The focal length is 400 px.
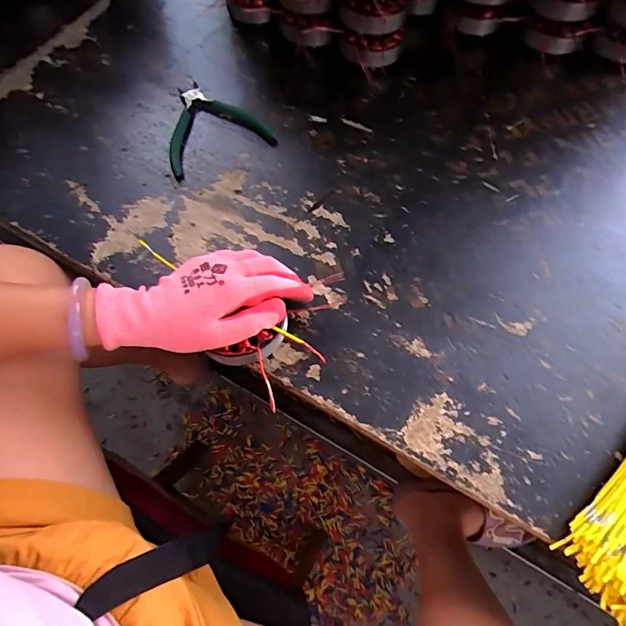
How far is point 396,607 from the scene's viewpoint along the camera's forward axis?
77.0 cm

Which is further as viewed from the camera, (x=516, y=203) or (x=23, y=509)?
(x=516, y=203)

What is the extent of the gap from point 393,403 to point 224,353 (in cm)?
15.9

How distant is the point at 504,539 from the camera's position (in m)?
0.613

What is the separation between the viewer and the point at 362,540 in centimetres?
81.3

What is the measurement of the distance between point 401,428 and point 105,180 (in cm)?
43.8

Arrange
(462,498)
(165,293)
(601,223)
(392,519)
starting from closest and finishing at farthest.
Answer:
(165,293) < (601,223) < (462,498) < (392,519)

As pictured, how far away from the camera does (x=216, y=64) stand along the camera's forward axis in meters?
0.583

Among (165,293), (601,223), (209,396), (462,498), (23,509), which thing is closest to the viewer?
(165,293)

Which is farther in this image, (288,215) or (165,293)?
(288,215)

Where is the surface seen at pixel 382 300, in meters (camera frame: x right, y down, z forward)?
(0.071, -0.012, 0.411)

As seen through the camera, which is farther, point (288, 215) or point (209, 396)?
point (209, 396)

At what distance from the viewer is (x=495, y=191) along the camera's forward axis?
0.466m

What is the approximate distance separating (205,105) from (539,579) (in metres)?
0.996

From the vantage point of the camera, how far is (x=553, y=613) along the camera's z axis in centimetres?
75.0

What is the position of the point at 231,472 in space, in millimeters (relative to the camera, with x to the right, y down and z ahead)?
(-178, 347, 875)

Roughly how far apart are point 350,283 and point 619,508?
0.946ft

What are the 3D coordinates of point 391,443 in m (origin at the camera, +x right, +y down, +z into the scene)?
(0.069, 0.115, 0.355)

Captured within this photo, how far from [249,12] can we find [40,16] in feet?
1.386

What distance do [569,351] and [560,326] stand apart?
0.026 metres

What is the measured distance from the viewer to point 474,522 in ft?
2.010

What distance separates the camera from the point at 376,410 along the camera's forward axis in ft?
1.197

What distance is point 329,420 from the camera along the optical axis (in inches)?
29.33
